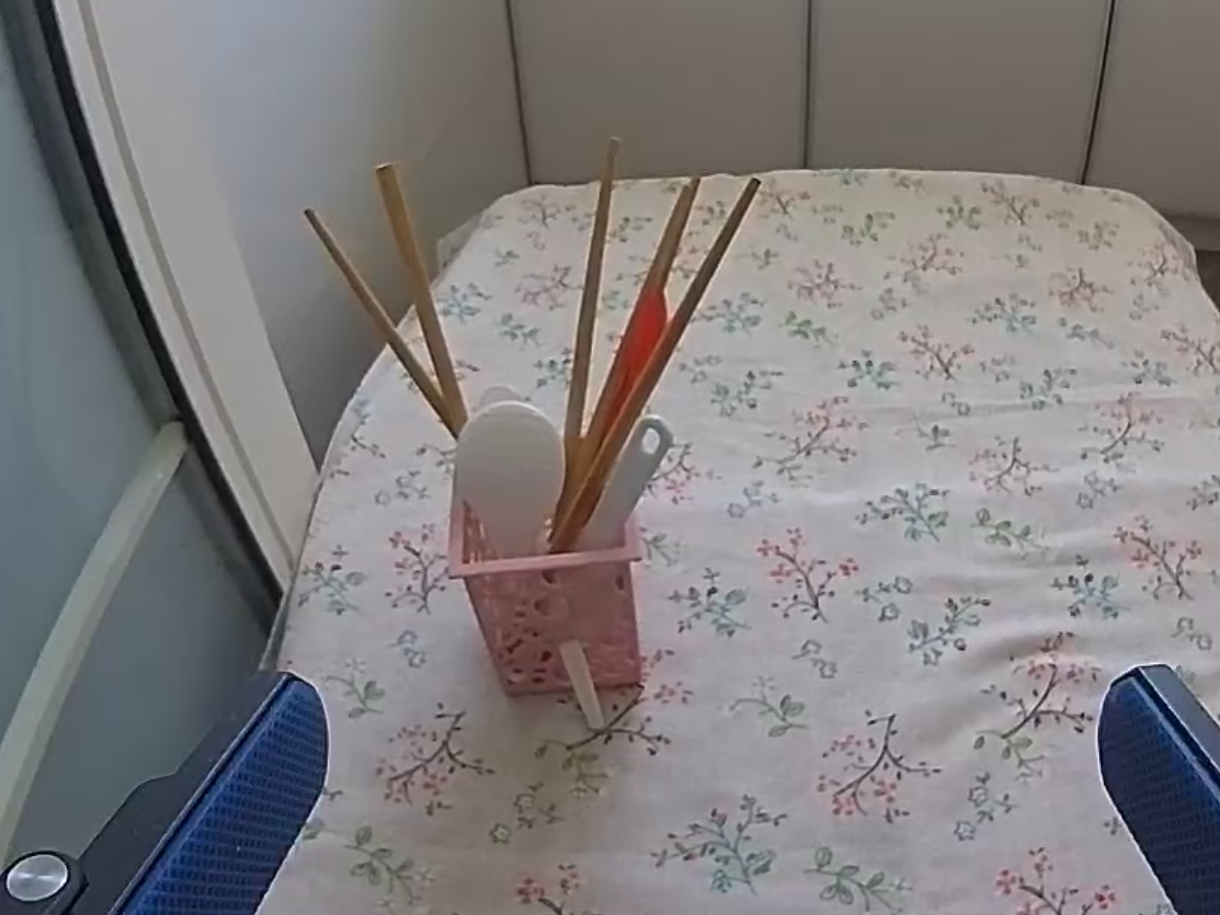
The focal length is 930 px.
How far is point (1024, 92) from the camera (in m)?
1.172
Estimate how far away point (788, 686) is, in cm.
43.1
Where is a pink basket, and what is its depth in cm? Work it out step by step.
Location: (530, 604)
Endpoints: (470, 600), (634, 600)
Span in the image = 634 − 470 = 164 px
Real span ≈ 7.0 cm
Depth = focal length × real span / span in the image = 930 × 7.0 / 164 = 39.7 cm
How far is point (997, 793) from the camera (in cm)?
38.4
